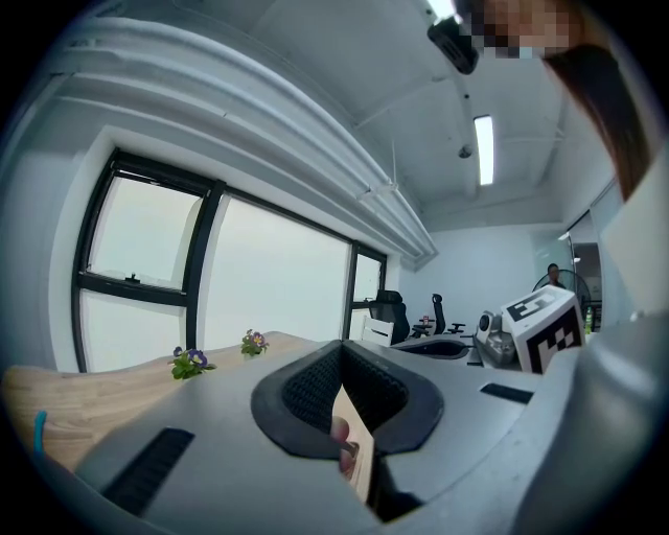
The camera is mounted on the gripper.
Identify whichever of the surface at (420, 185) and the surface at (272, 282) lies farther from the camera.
surface at (420, 185)
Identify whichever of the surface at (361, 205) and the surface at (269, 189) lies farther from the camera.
surface at (361, 205)
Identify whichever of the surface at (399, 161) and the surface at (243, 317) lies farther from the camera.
surface at (399, 161)
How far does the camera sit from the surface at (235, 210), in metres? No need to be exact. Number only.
1.1
